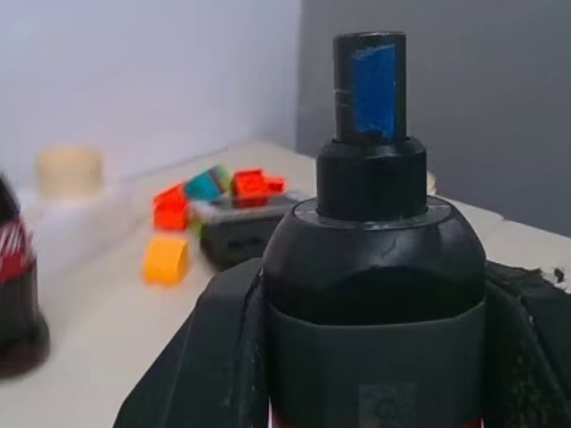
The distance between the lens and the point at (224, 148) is 82.7 cm.
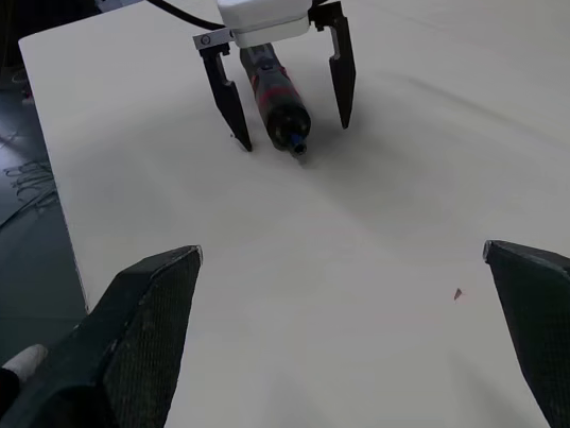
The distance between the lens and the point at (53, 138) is 38.4 cm.
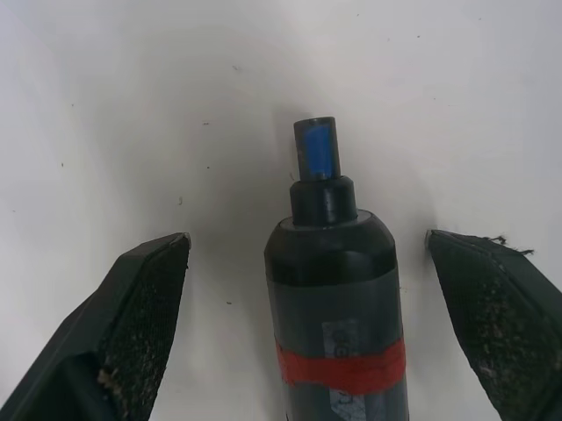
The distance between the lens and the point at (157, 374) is 7.5 cm.
